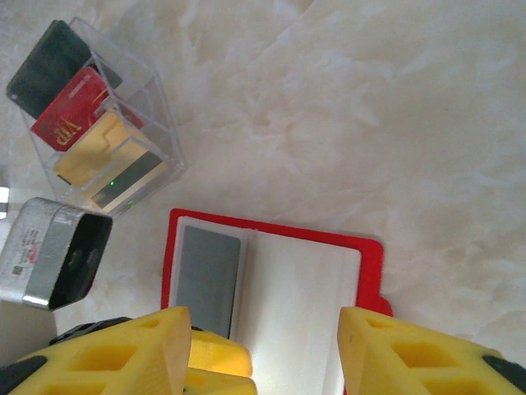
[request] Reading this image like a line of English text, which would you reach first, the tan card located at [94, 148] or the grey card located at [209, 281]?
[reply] the tan card
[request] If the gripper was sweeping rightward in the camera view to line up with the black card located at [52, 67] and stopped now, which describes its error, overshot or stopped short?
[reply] overshot
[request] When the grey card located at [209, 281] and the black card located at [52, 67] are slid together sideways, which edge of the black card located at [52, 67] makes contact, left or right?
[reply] right
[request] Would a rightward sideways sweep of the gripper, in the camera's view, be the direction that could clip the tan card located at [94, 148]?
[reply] no
